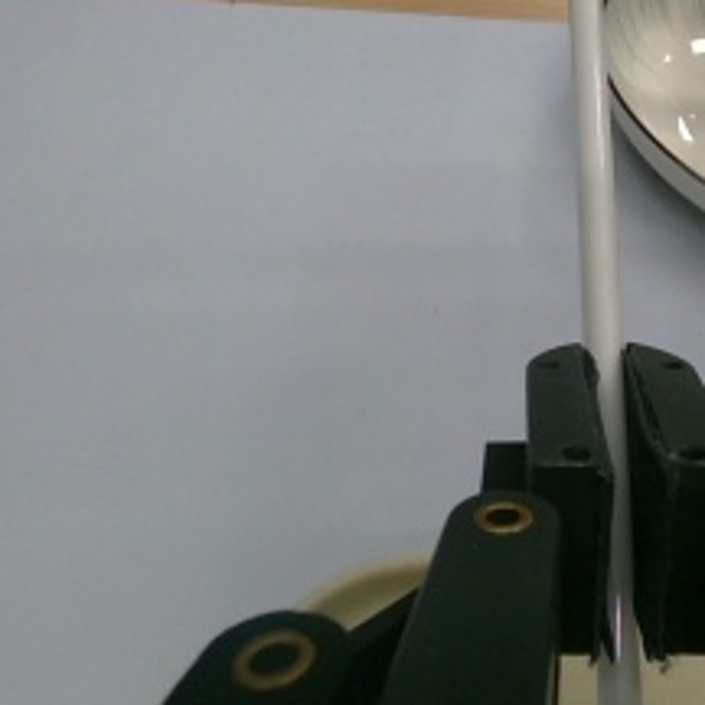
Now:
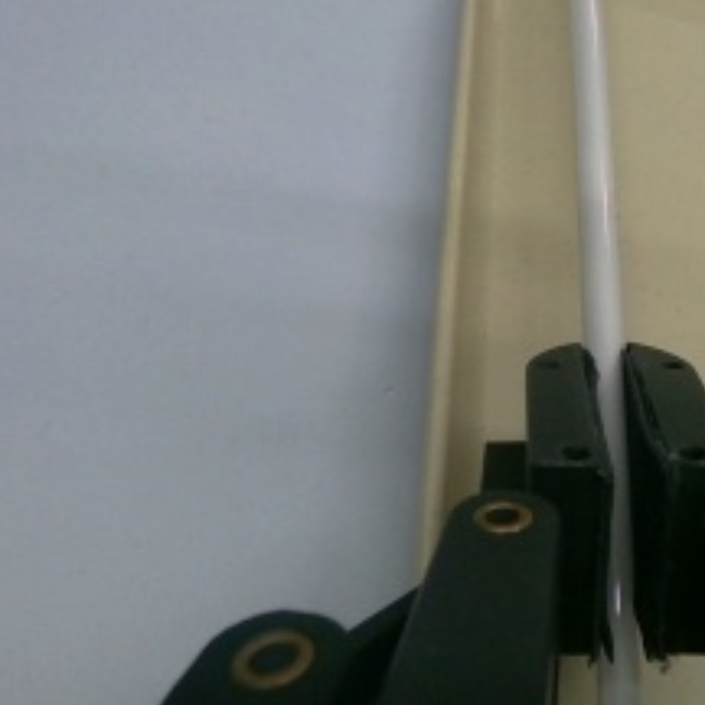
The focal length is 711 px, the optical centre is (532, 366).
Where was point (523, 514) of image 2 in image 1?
on the gripper
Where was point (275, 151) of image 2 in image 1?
out of view
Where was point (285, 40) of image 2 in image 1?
out of view
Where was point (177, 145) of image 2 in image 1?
out of view
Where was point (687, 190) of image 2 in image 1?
out of view
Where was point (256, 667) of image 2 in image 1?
on the gripper
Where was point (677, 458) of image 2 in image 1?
on the gripper
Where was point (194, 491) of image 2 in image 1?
out of view
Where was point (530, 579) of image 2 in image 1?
on the gripper
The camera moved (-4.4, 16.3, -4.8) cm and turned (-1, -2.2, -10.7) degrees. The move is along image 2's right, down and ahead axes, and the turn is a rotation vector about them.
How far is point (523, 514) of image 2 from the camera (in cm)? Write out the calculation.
In image 1: it moves with the camera, so can't triangulate
Depth by eye ≈ 7.0 cm
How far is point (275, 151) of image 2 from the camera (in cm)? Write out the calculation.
In image 1: out of view, so can't triangulate
Depth by eye ≈ 14.2 cm
